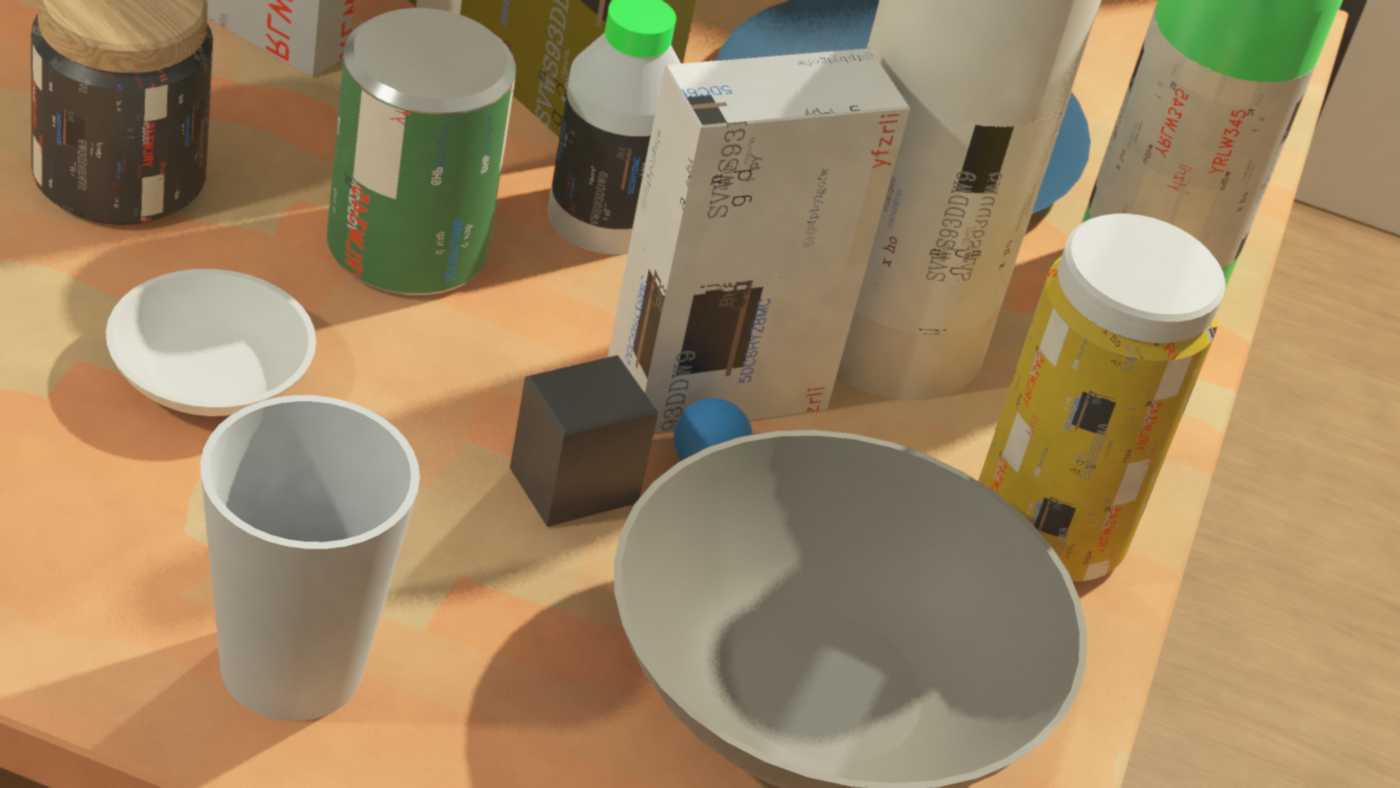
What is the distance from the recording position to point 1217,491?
2.16 metres

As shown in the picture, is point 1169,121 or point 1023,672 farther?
point 1169,121

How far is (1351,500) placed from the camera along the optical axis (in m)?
2.18

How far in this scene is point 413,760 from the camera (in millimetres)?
969

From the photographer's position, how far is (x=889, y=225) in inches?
43.60

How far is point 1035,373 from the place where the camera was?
40.94 inches

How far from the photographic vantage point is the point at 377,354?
3.707 ft

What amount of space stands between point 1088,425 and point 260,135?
434 millimetres

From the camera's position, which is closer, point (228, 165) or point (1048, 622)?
point (1048, 622)

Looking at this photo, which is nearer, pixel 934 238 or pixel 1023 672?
pixel 1023 672

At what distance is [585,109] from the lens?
116.1cm

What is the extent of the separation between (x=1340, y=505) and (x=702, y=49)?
1021mm

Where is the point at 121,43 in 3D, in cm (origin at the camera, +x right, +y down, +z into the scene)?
(-24.5, -14.8, 109.7)

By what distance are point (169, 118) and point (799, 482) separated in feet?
1.05

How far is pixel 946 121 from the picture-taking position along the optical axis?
3.492 ft

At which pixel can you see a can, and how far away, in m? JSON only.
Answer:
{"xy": [418, 150], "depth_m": 1.102}

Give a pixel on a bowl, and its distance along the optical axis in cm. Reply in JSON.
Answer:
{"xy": [848, 613], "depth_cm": 105.7}

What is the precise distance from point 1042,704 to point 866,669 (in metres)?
0.08

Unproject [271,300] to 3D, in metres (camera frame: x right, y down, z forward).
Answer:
(-0.185, -0.040, 1.118)
